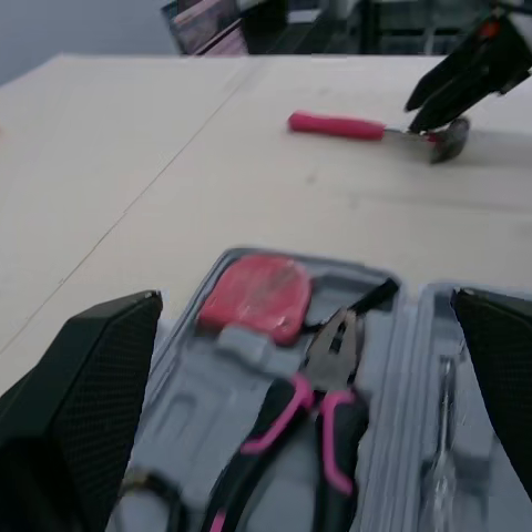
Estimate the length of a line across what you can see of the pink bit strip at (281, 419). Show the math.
Physical size ≈ 4.0 cm
Endpoints: (257, 452), (309, 382)
Apparent size = √((309 - 257)² + (452 - 382)²) = 87 px
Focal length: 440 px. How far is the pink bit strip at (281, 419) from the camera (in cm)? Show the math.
Depth = focal length · physical size / apparent size = 440 · 4.0 / 87 = 20.2 cm
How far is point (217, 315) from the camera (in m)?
0.242
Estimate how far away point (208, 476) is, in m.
0.182
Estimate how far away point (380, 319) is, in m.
0.235
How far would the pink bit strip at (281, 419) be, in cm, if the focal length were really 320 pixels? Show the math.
Depth = focal length · physical size / apparent size = 320 · 4.0 / 87 = 14.7 cm
